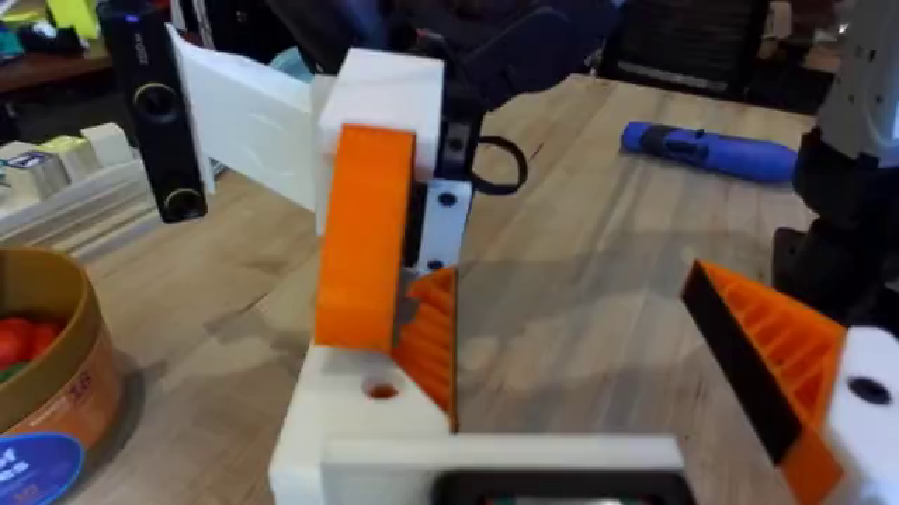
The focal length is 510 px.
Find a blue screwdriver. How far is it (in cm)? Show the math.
Position in the image: (756, 160)
Edges: (705, 169), (711, 133)
Apparent span = sqrt((711 - 705)**2 + (169 - 133)**2) = 36 px
True span ~ 4.3 cm
Depth = focal length * true span / apparent span = 510 * 4.3 / 36 = 60.9 cm
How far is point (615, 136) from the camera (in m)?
0.706
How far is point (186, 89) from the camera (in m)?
0.242
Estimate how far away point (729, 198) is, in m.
0.579
